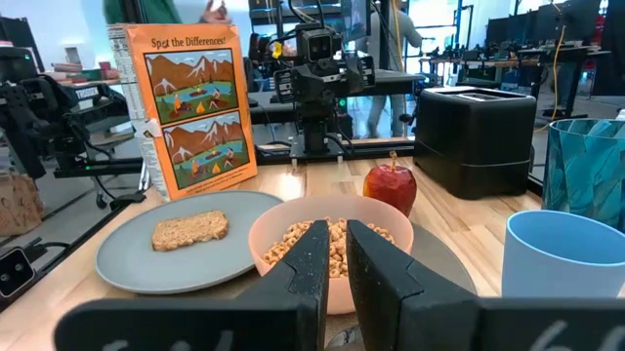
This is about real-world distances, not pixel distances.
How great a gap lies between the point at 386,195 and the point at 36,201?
9.800 ft

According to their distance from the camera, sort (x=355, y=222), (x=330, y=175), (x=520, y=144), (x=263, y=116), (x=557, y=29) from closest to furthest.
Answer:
(x=355, y=222) → (x=520, y=144) → (x=330, y=175) → (x=263, y=116) → (x=557, y=29)

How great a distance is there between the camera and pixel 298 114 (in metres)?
0.714

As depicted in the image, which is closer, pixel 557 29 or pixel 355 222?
pixel 355 222

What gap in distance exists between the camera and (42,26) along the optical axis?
13.748 ft

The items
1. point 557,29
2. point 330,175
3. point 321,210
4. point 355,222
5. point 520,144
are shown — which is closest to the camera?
point 355,222

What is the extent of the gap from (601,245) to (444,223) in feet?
0.732

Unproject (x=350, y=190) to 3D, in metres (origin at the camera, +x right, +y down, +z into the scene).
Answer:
(0.075, 0.023, 0.596)

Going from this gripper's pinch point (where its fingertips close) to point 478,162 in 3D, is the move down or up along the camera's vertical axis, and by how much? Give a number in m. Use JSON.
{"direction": "up", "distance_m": 0.044}

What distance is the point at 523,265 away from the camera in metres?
0.239

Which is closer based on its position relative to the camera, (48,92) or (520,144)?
(520,144)

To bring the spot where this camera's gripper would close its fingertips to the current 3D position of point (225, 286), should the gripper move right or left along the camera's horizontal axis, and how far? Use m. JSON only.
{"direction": "left", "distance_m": 0.106}

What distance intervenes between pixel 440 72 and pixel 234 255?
548.8 cm

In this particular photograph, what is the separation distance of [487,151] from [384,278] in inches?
20.26

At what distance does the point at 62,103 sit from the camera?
29.32 inches

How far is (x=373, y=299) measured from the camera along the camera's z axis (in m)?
0.078

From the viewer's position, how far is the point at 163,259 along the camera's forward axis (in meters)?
0.410

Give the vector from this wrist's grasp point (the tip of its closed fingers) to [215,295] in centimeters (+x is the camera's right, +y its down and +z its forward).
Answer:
(-11.3, 10.9, 23.3)

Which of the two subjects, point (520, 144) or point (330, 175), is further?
point (330, 175)

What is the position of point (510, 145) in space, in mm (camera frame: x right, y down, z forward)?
(320, -52, 504)

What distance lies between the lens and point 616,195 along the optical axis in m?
0.309

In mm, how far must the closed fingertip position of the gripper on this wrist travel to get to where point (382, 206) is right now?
288

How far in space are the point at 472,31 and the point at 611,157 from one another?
19.151ft

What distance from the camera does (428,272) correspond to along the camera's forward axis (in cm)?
6.9

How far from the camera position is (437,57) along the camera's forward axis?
196.68 inches

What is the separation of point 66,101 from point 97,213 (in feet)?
7.310

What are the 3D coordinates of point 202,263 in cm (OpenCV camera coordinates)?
(-13.5, 10.8, 39.8)
